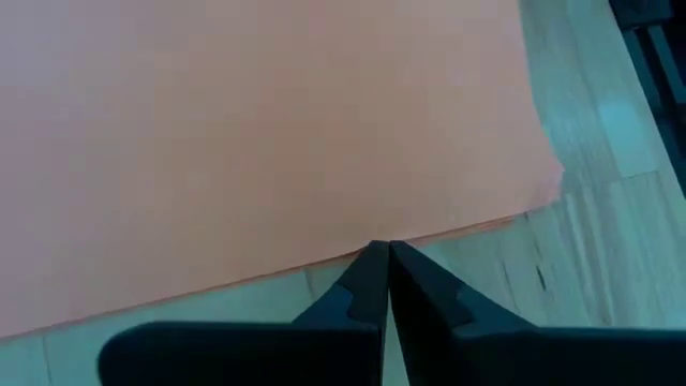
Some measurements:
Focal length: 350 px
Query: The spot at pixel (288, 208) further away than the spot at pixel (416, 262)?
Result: yes
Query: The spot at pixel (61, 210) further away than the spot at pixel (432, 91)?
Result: no
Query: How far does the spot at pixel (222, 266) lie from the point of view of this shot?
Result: 4.2 in
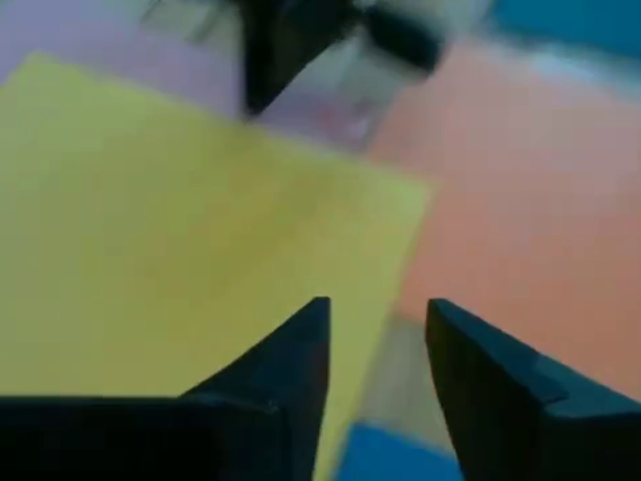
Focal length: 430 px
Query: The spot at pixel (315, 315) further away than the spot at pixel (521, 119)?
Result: no
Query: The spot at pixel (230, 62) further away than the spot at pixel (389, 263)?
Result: yes
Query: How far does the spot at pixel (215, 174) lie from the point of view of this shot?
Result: 11.0 in
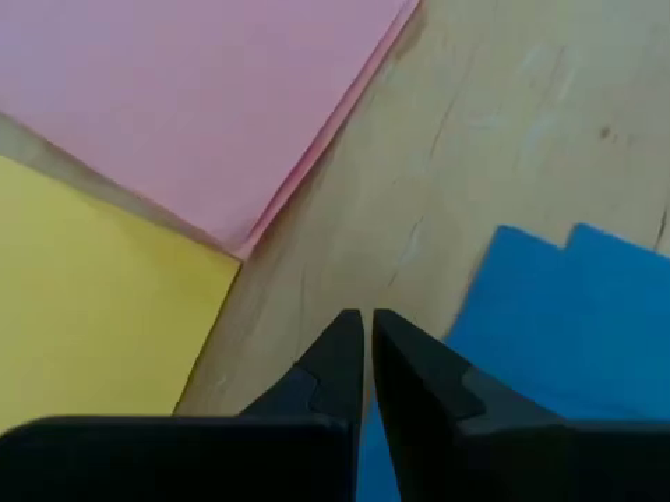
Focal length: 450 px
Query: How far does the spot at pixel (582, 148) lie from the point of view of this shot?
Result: 4.7 in
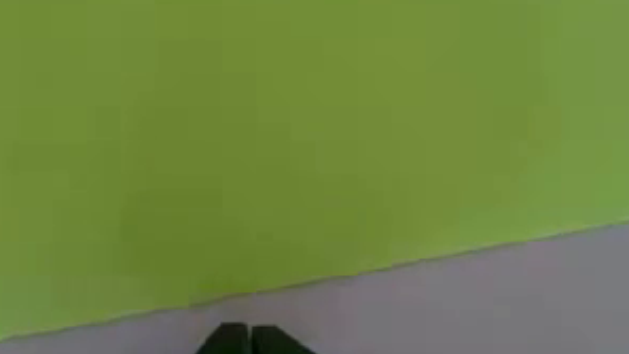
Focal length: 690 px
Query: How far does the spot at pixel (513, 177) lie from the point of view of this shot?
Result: 5.4 in
